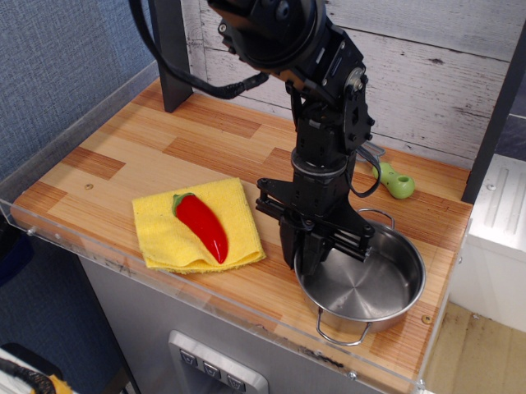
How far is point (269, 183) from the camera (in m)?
0.41
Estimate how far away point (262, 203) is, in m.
0.41
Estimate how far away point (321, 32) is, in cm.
23.4
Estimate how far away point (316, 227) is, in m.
0.39
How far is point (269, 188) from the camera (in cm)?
40.0
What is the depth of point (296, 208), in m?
0.38
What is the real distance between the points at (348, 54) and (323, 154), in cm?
7.6
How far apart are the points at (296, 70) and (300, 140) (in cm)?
8.9
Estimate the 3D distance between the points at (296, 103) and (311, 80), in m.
0.07
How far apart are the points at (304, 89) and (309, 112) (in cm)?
4.2
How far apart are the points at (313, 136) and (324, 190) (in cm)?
4.2
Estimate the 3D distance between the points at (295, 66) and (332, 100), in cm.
5.9
